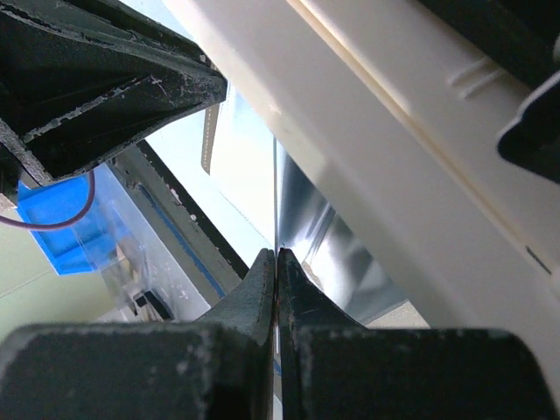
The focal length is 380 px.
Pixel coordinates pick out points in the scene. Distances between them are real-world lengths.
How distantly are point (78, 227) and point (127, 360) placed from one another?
715mm

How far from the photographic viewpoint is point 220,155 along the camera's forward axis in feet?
0.666

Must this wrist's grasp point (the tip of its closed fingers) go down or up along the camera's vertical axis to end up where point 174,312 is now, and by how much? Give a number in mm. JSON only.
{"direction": "down", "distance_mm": 144}

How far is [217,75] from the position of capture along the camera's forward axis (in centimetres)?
15.5

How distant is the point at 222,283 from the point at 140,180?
0.440ft

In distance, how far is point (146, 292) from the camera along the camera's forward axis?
0.672 m

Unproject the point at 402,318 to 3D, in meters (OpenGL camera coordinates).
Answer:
(0.051, -0.045, -0.155)

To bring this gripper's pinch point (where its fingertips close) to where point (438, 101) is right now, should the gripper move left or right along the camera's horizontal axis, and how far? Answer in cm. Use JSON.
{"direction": "right", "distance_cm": 2.5}

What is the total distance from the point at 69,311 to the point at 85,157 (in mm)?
1961

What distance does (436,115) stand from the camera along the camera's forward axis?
55mm

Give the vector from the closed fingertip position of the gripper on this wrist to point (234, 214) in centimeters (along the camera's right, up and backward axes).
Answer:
(-2.8, 1.5, -9.0)

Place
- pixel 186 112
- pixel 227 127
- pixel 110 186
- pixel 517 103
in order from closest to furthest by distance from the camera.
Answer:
1. pixel 517 103
2. pixel 186 112
3. pixel 227 127
4. pixel 110 186

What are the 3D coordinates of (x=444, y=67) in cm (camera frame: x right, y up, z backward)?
(2.6, 2.2, -5.9)

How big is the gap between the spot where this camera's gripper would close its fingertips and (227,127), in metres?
0.071

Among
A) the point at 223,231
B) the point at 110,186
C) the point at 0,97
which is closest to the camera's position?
the point at 0,97

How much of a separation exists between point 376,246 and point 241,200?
6.62 inches

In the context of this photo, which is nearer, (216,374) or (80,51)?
(216,374)

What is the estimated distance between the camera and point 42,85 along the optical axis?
12.7cm

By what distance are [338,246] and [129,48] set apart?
0.110 meters

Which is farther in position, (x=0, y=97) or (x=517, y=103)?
(x=0, y=97)

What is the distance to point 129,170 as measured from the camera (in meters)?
0.378

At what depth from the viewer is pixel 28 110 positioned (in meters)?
0.129

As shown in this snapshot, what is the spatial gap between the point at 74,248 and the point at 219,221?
1.745 feet

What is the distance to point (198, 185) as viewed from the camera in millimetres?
264

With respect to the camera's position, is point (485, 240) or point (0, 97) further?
point (0, 97)

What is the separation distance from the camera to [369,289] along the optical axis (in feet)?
0.531

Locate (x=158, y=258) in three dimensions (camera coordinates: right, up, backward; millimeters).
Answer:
(-154, -62, -477)
